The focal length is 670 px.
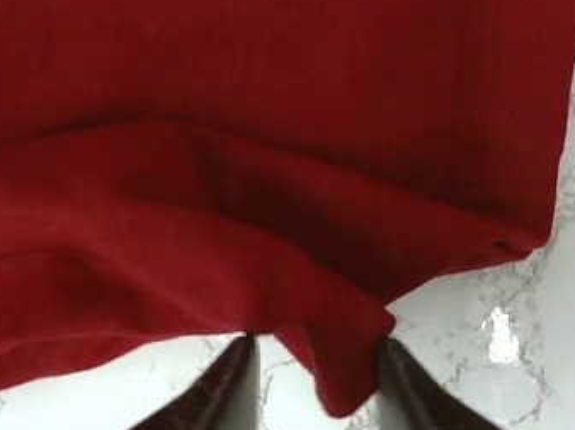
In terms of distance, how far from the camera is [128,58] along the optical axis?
15.6 cm

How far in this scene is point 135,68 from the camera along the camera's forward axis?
15.7cm

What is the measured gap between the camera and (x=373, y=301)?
0.15 m

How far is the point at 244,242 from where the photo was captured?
0.15 m

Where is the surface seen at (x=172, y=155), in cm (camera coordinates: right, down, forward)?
(-2.6, -1.3, 15.4)

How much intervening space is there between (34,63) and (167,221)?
49mm

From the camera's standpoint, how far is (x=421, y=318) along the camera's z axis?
170mm

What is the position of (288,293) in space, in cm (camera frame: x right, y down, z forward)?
(0.0, 1.7, 14.6)

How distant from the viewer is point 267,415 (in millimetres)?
189

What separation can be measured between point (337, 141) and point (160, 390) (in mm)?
92

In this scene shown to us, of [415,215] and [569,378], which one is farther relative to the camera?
[569,378]

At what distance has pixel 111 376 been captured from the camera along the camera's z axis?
19.4 cm

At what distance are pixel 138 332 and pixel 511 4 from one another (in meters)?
0.12

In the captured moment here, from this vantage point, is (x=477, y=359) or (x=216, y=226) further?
(x=477, y=359)

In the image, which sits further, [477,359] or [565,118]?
[477,359]

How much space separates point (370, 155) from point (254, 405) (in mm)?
62

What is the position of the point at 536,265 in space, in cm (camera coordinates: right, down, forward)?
(6.2, 1.3, 16.0)

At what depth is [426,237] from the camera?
0.15 m

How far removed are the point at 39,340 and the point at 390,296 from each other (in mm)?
93

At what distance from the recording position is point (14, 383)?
18.5cm

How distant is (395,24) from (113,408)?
13.5 cm
